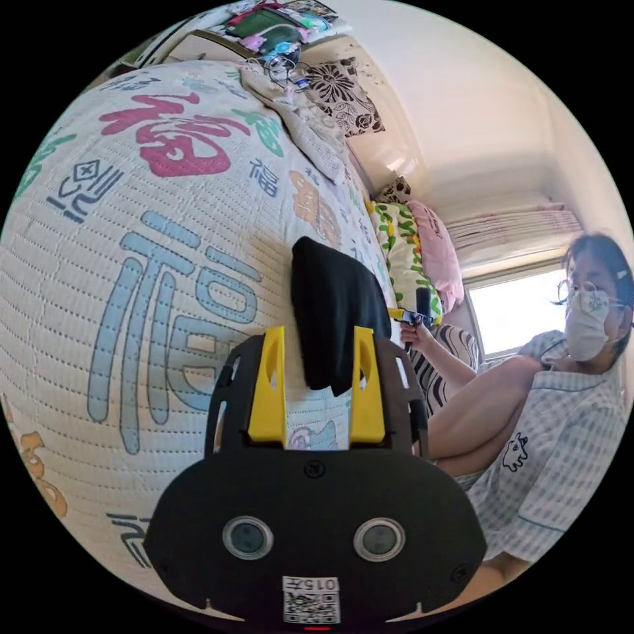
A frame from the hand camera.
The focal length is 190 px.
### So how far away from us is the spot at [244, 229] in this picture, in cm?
18.0 centimeters

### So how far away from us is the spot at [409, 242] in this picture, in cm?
107.9 centimeters

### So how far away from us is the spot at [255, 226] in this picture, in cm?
19.5 centimeters

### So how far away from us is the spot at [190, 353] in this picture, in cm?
11.3 centimeters

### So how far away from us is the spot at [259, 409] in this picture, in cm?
6.9 centimeters

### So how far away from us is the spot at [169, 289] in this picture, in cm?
10.7 centimeters

